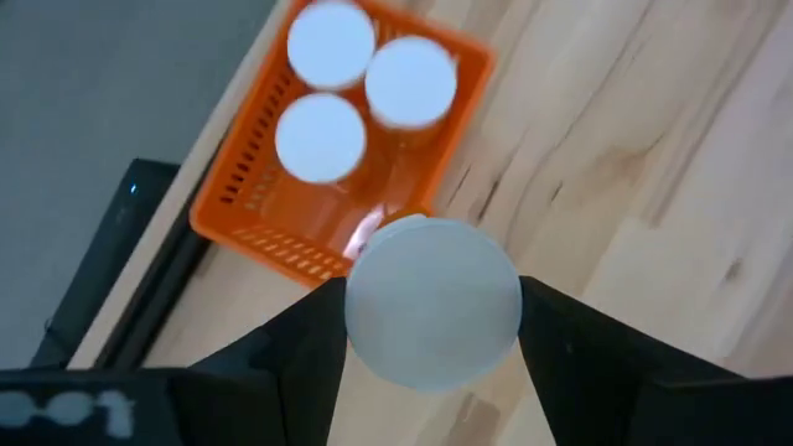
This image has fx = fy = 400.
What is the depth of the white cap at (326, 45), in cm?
20.5
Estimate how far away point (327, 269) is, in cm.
23.2
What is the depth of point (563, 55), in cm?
26.3
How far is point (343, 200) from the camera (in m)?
0.262
